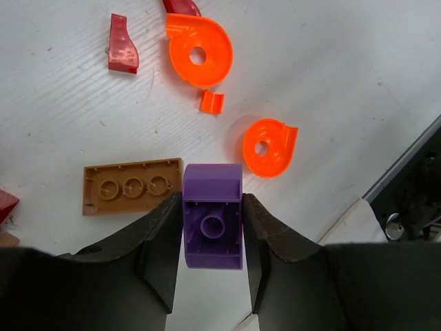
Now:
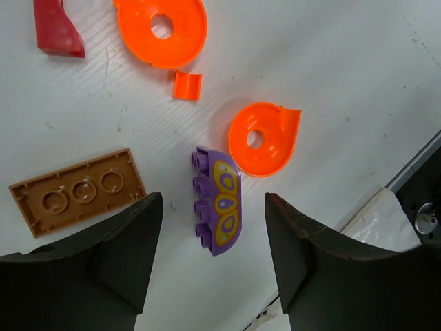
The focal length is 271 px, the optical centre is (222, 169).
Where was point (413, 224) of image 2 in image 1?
[384, 230]
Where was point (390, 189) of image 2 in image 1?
[365, 200]
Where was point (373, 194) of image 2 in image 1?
[351, 203]
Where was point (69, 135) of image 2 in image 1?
[117, 133]
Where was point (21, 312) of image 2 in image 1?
on the gripper
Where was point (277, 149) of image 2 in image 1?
[279, 156]
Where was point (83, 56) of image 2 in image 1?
[135, 73]
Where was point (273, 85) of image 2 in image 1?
[275, 107]
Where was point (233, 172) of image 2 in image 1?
moved
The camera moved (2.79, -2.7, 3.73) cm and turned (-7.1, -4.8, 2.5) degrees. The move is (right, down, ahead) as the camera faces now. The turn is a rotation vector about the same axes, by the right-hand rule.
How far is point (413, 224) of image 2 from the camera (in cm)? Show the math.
Match in image 1: (384, 230)
Lens distortion: small
With the camera's turn undone = (384, 230) rotated by (7.1, 4.8, -2.5) degrees = (415, 190)
Disparity in y = 190 - 224 = -34 px
Pixels from centre = 190 - 169 = 21 px
Depth = (focal length * move down - pixels from centre * move ahead) / disparity = (271 * (-2.7) - 21 * 3.73) / (-34) = (-731.7 - 78.33) / (-34) = -810.03 / (-34) = 23.8 cm
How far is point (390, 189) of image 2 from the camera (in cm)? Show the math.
Match in image 1: (365, 200)
Lens distortion: small
With the camera's turn undone = (365, 200) rotated by (7.1, 4.8, -2.5) degrees = (395, 160)
Disparity in y = 160 - 189 = -29 px
Pixels from centre = 160 - 169 = -9 px
Depth = (focal length * move down - pixels from centre * move ahead) / disparity = (271 * (-2.7) - (-9) * 3.73) / (-29) = (-731.7 - (-33.57)) / (-29) = -698.13 / (-29) = 24.1 cm
